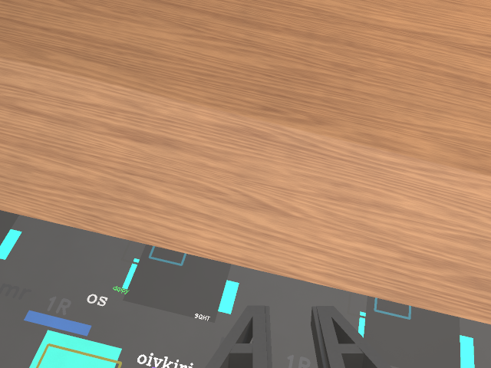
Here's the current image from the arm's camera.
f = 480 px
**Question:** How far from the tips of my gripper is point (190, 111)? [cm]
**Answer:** 43.7 centimetres.

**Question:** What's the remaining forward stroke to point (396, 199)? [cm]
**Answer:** 34.0 centimetres.

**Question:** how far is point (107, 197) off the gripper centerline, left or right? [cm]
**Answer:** 15.1 centimetres to the left.

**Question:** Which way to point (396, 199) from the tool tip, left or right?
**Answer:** Right.

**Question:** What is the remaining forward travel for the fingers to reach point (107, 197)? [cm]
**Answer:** 32.6 centimetres.

